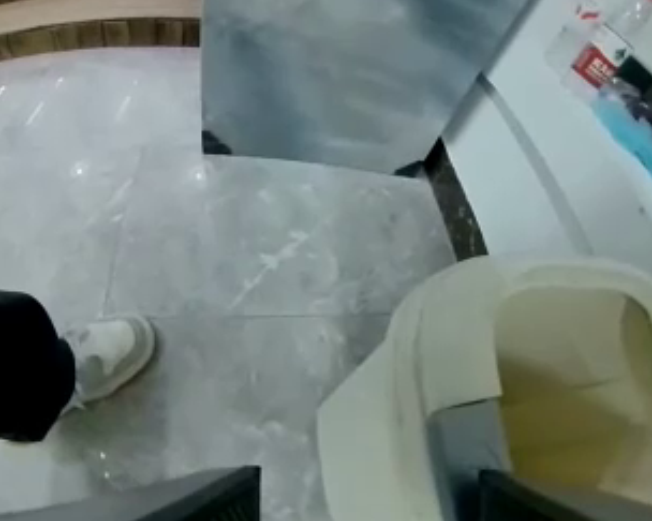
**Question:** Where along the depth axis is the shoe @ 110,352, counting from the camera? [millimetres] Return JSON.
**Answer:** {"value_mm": 373}

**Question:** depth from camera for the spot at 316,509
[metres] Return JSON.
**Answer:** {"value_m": 0.358}

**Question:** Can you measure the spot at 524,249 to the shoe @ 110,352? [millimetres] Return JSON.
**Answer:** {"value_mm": 657}

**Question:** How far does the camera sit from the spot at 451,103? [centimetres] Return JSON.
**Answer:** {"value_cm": 65.6}

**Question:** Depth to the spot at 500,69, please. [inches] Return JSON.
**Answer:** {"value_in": 22.2}

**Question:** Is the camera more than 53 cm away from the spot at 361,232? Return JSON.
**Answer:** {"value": true}

